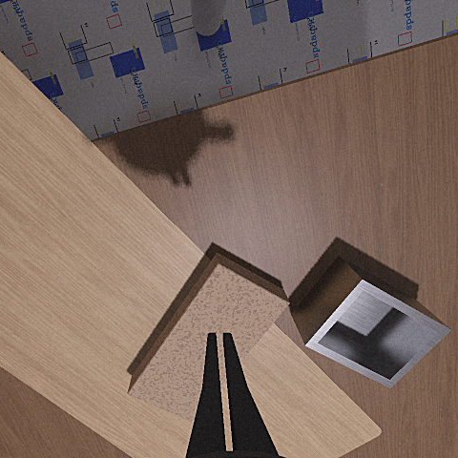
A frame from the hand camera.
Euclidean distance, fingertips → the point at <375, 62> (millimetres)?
Approximately 225 millimetres.

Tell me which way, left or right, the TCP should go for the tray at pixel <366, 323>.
Easy: right.

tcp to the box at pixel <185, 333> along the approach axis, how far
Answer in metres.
0.098 metres from the fingertips.

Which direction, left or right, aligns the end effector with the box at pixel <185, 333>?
Going by the photo, left.

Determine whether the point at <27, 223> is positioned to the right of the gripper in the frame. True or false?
False

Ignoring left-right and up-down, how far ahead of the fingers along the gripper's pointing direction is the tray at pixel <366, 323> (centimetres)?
About 11.9 centimetres, forward only.

